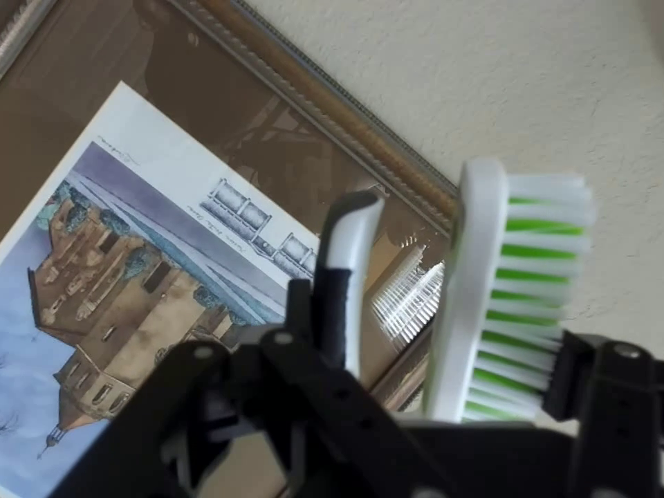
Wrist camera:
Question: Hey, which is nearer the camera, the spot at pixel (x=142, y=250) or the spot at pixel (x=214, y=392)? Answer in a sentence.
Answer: The spot at pixel (x=214, y=392) sits closer.

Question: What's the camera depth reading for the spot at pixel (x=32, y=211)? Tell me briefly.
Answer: 40.0 centimeters or so.

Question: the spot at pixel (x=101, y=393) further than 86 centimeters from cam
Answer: No.

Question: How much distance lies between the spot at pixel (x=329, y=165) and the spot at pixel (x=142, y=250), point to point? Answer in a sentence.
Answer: My estimate is 17.2 centimeters.

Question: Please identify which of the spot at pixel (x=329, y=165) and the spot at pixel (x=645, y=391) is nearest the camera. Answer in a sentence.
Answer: That's the spot at pixel (x=645, y=391).

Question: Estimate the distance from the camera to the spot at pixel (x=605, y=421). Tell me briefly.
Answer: 9.0 centimeters from the camera.

